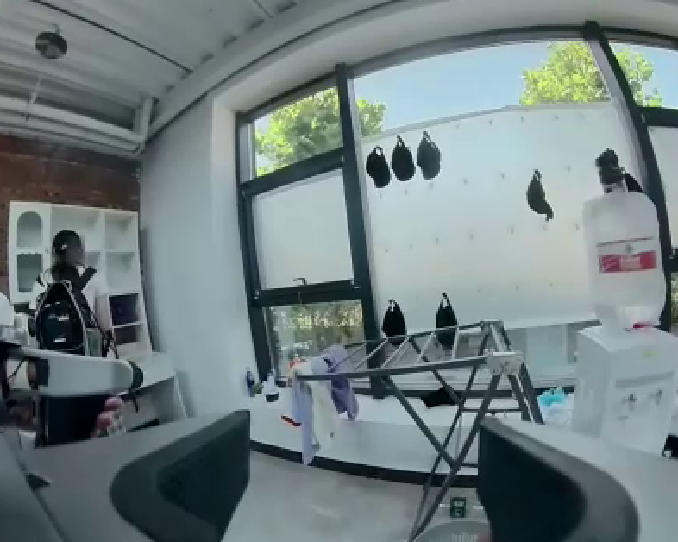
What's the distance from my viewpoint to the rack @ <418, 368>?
Somewhere near 0.636 meters.

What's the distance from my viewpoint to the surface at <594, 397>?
Somewhere near 0.585 meters.

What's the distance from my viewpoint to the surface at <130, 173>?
Somewhere near 2.123 meters.

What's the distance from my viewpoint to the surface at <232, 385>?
Somewhere near 1.668 meters.

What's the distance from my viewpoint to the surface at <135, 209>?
Somewhere near 2.172 meters.

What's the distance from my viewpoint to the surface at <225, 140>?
Somewhere near 1.852 meters.

